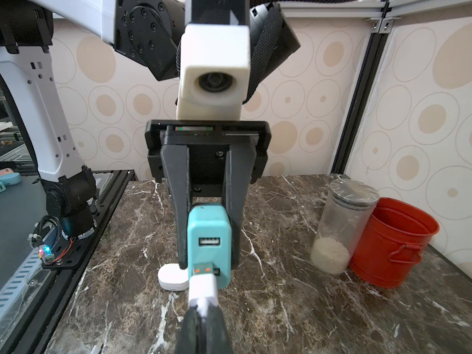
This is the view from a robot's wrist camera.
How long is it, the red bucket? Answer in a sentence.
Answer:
It comes to about 14.4 cm.
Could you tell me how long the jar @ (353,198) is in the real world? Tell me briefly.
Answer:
Around 16.1 cm long.
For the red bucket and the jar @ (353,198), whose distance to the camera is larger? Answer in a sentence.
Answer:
The red bucket is deeper.
